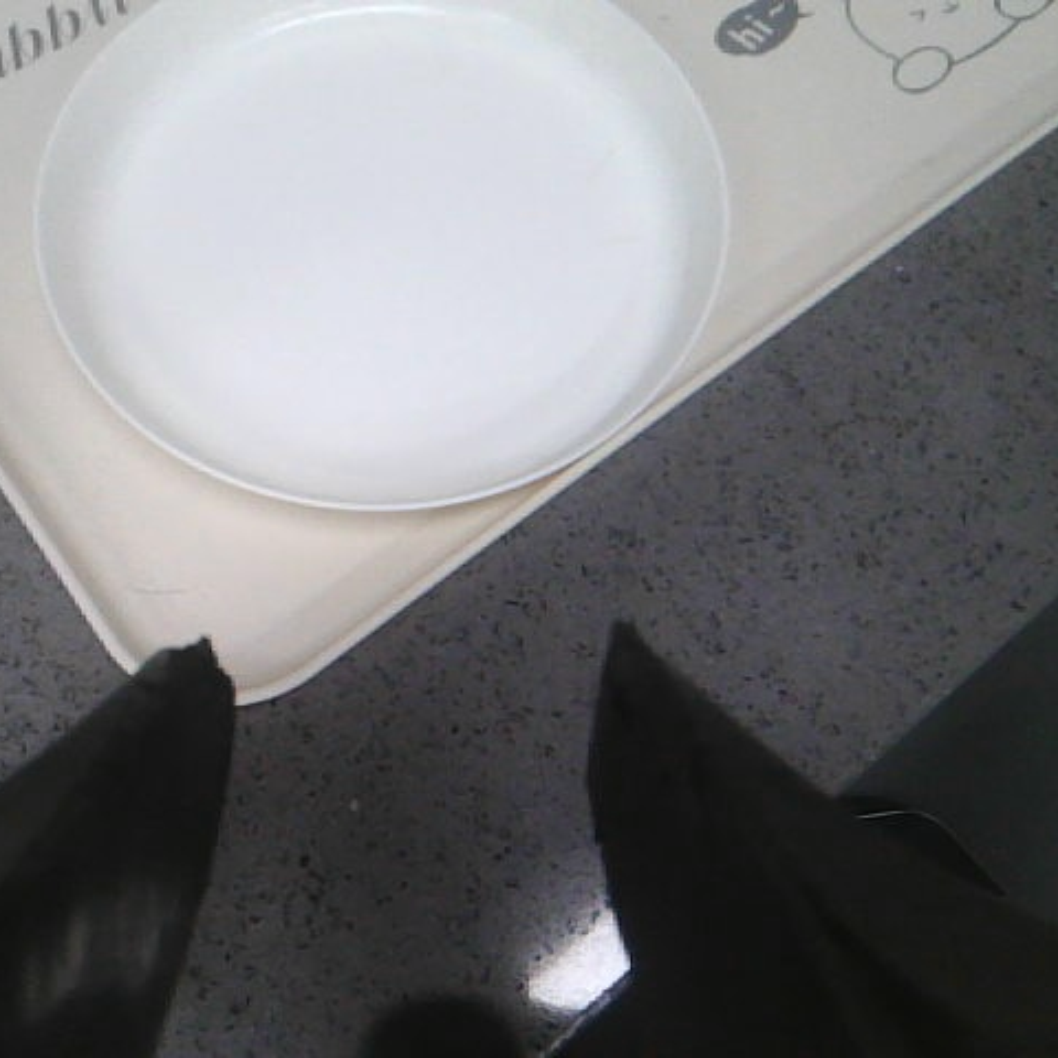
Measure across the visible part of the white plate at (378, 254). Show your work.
Actual size ≈ 18.4 cm
Opposite edges: (38, 254), (721, 254)
Size in pixels = 721 - 38 = 683 px
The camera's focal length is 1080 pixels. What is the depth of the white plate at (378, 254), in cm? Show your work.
Distance from the camera = focal length * actual size / size in pixels = 1080 * 18.4 / 683 = 29.1 cm
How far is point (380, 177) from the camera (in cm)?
31.9
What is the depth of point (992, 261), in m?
0.31
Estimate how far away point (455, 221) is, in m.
0.31
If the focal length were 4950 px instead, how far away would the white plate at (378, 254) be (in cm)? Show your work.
Distance from the camera = focal length * actual size / size in pixels = 4950 * 18.4 / 683 = 133.4 cm
